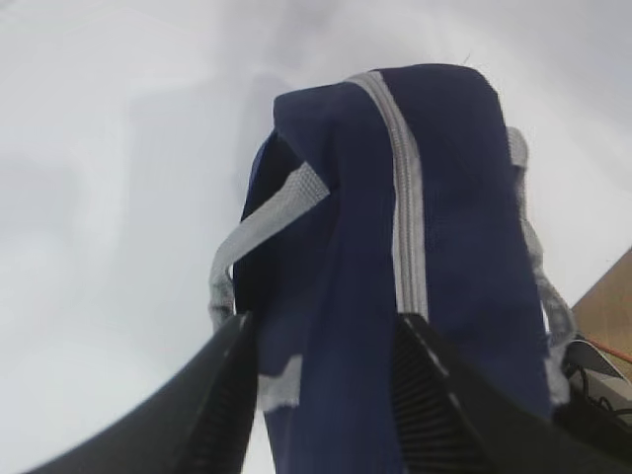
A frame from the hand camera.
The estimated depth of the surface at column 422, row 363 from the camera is 3.6 inches.
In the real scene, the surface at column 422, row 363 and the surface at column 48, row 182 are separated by 18.1 inches, point to point.
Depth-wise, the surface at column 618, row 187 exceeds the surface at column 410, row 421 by 13.2 inches.
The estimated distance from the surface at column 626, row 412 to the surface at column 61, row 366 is 34.4 inches.
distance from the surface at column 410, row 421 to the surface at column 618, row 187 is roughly 16.7 inches
